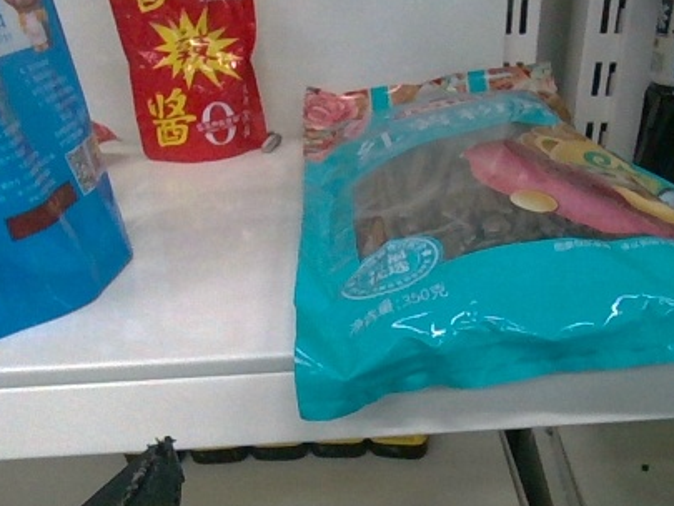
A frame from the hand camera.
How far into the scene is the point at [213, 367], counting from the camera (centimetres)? 26.6cm
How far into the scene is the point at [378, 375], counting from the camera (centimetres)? 23.1cm
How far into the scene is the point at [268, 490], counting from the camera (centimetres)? 62.3cm
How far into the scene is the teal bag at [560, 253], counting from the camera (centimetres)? 24.7cm
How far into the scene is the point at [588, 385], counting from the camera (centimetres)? 23.8cm
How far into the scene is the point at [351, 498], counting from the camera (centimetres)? 60.5cm
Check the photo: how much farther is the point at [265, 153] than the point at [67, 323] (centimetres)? 23.8cm
